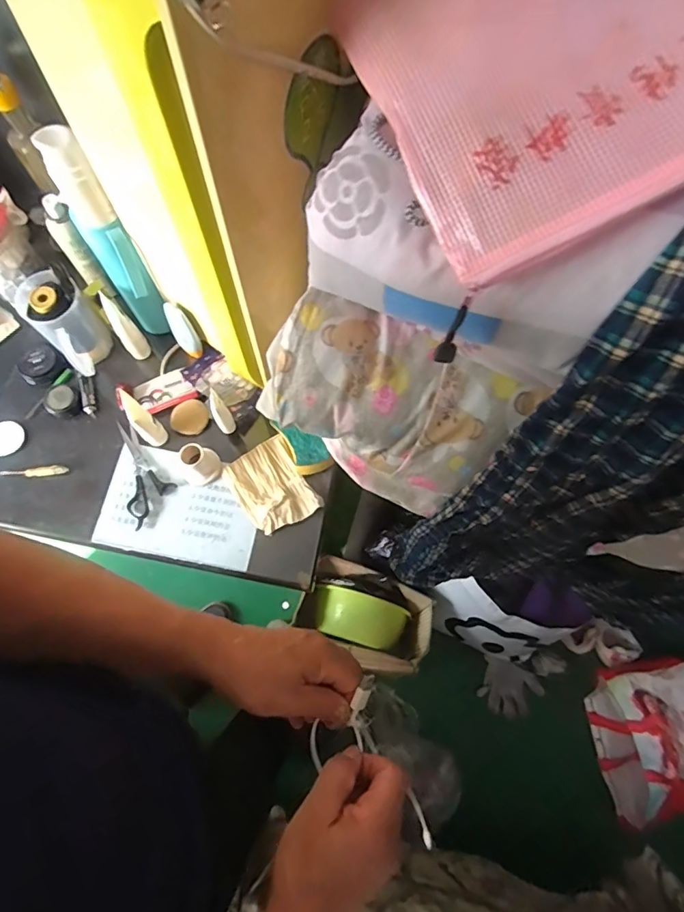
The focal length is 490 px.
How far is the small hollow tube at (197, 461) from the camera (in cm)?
65.7
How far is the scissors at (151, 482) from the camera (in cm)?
68.0
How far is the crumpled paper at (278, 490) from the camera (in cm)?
67.1
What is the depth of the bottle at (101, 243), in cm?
59.3
